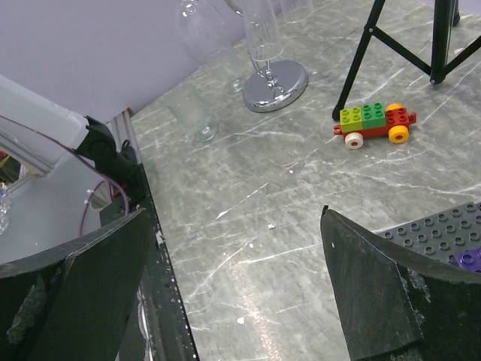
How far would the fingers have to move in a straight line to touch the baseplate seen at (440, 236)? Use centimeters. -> About 30.1 cm.
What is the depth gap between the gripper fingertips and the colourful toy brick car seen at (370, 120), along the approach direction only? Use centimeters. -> Close to 26.8 cm.
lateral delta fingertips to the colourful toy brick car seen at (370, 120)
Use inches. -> About 7.4 in to the right, I think.
